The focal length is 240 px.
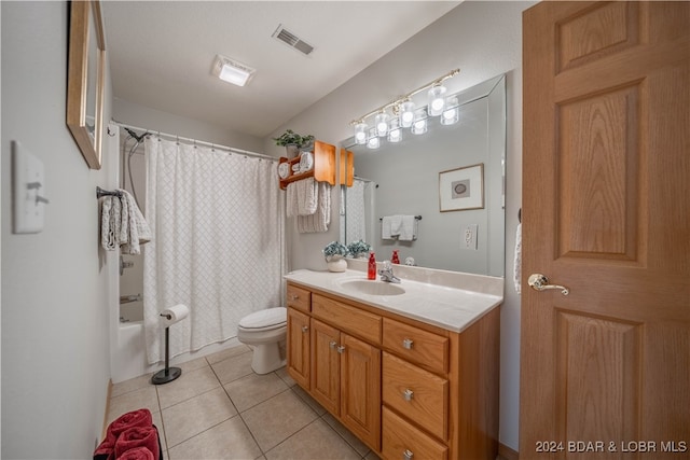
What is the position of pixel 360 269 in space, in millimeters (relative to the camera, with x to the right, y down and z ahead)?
(129, 330, 1997)

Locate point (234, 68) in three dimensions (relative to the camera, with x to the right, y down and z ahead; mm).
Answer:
(-853, -1248, 1862)

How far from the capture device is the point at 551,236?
929 mm

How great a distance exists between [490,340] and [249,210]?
7.50 feet

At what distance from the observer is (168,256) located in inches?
80.8

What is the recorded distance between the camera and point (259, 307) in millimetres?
2572

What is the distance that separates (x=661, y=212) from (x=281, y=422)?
1.97 m

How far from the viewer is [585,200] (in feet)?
2.84

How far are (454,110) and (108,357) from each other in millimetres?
2800

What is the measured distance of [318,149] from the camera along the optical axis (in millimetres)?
2055

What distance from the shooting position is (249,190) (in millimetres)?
2510

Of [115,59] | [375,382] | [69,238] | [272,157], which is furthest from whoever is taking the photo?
[272,157]

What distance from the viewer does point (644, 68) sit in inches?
30.2

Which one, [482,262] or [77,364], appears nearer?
[77,364]

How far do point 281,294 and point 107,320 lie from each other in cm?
141

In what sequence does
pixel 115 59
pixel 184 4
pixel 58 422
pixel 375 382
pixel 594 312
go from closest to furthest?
pixel 58 422 < pixel 594 312 < pixel 375 382 < pixel 184 4 < pixel 115 59

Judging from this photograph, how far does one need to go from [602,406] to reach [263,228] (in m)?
2.59

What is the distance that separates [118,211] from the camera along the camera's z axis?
1.27 metres

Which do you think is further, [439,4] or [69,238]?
[439,4]

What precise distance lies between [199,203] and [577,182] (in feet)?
8.39

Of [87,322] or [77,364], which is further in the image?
[87,322]

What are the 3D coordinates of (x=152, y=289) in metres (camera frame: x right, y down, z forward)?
(-1.57, 0.48, 1.97)

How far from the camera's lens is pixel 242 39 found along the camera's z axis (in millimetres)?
1608
